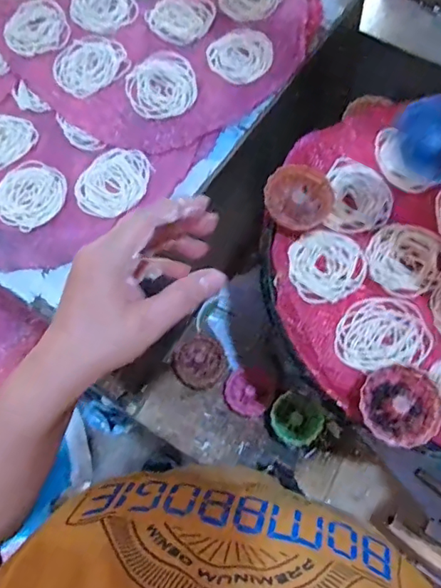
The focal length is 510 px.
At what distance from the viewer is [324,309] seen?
0.438 meters

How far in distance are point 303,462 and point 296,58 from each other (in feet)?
1.531

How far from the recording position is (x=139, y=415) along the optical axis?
65.6cm

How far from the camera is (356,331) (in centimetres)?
42.7

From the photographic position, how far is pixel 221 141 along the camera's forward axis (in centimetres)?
52.1

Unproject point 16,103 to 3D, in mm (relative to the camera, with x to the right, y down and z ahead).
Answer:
(-213, -199, 550)

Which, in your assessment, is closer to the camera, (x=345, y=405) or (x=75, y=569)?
(x=75, y=569)

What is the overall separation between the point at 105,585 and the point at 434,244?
374 mm

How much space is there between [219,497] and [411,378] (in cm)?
17.5

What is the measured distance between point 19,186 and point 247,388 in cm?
35.2

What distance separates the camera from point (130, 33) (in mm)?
565

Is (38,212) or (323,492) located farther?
(323,492)

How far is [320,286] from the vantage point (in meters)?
0.442

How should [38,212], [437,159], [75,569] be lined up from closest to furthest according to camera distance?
[75,569] → [437,159] → [38,212]

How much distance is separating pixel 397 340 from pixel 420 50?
1.829ft

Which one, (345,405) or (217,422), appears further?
(217,422)

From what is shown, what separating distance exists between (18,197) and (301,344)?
300mm

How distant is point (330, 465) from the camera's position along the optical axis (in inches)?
24.42

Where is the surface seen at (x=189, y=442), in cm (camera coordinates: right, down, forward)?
(-3.9, 19.1, 64.3)

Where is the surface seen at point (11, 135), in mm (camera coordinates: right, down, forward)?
(-212, -160, 532)

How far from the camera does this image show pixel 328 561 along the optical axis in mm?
302

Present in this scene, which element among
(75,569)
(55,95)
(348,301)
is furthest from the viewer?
(55,95)

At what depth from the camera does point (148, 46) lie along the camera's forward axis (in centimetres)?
55.6
